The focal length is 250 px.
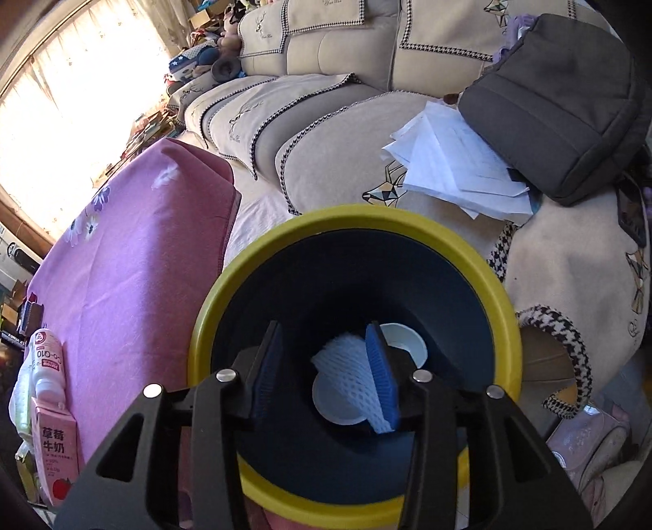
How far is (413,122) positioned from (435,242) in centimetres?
52.4

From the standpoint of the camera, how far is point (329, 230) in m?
0.201

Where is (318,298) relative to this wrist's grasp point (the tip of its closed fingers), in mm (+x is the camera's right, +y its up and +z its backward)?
(-5, 6, -110)

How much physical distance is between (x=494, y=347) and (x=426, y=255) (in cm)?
8.5

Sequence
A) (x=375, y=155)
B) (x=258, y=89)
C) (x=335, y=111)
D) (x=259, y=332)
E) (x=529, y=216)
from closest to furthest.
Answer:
(x=259, y=332) → (x=529, y=216) → (x=375, y=155) → (x=335, y=111) → (x=258, y=89)

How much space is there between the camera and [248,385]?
74 mm

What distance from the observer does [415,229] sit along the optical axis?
172mm

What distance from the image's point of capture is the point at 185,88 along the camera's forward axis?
1.341m

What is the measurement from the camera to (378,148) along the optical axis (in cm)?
51.3

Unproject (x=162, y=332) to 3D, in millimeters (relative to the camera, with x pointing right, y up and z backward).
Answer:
(-117, -47, -150)

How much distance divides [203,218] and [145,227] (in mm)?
78

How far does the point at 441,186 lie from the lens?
31.8 centimetres

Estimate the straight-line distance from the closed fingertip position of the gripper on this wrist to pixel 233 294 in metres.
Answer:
0.101

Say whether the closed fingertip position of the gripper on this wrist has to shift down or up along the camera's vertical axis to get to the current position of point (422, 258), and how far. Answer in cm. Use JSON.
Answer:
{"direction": "up", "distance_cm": 4.3}

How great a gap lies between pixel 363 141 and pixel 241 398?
59.1cm

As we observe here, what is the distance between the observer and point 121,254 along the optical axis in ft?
0.621

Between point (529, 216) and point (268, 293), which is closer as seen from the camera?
point (268, 293)

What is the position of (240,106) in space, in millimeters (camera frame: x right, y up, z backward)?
(-361, 701, -889)

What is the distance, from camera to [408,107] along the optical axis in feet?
1.961

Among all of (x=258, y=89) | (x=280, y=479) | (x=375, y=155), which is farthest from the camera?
(x=258, y=89)

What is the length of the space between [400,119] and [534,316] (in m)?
0.579

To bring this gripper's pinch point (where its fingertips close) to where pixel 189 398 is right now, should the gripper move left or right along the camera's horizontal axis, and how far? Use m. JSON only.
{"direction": "left", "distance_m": 0.047}

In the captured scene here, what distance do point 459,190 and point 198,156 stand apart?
0.376 metres

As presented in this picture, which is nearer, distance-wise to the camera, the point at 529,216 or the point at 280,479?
the point at 280,479

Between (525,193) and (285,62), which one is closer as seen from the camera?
(525,193)

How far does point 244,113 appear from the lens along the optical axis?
0.830 metres

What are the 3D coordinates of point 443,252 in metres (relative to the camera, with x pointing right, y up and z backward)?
(0.085, 0.010, -0.163)
